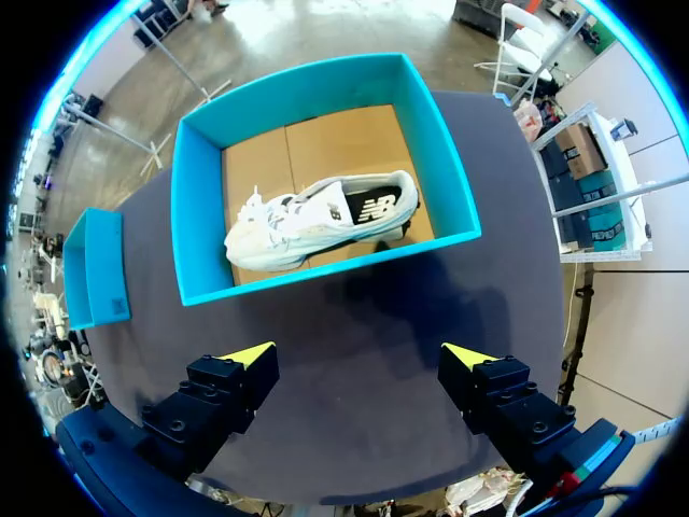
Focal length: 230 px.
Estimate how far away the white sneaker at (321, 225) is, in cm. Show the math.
True size ~ 8.3 cm
Edges: (314, 183), (326, 249)
Size in pixels = sqrt((326 - 314)**2 + (249 - 183)**2) = 67 px
Distance from the camera = focal length * true size / size in pixels = 230 * 8.3 / 67 = 28.5 cm
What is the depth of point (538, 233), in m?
0.365
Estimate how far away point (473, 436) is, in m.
0.361
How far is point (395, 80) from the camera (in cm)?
28.7
